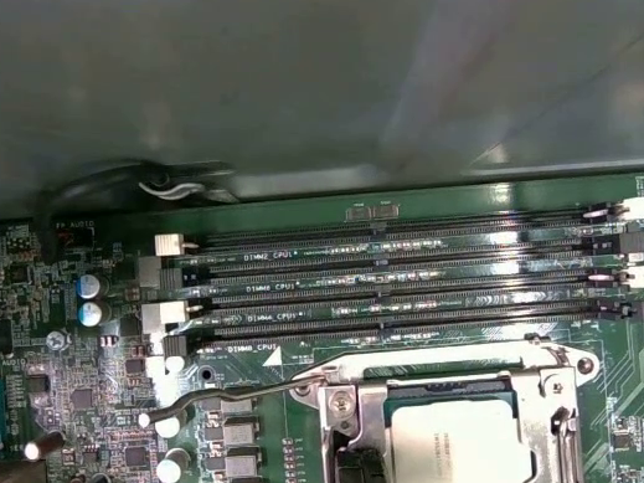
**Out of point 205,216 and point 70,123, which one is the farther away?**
point 205,216

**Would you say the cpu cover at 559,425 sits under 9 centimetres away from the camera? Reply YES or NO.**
NO

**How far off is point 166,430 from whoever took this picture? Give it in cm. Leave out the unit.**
15.3

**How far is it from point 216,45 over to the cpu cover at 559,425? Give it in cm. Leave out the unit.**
15.2

